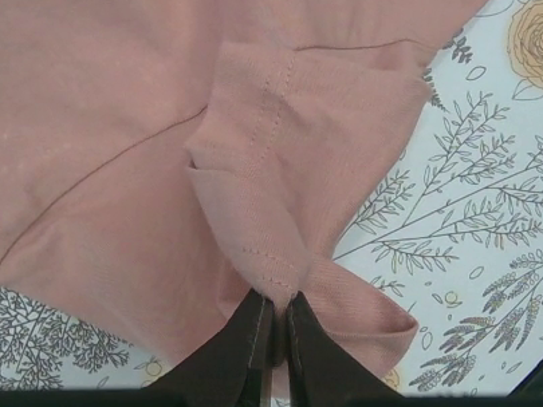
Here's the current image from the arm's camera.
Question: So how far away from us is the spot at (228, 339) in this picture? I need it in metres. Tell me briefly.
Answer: The depth of the spot at (228, 339) is 0.102 m.

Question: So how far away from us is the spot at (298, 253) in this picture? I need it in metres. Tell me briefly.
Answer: The depth of the spot at (298, 253) is 0.160 m.

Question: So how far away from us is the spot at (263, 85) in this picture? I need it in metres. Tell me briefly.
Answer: The depth of the spot at (263, 85) is 0.192 m.

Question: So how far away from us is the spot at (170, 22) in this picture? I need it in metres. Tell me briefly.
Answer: The depth of the spot at (170, 22) is 0.198 m.

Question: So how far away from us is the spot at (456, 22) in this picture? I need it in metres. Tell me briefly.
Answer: The depth of the spot at (456, 22) is 0.215 m.

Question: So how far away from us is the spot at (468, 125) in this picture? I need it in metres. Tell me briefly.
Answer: The depth of the spot at (468, 125) is 0.229 m.

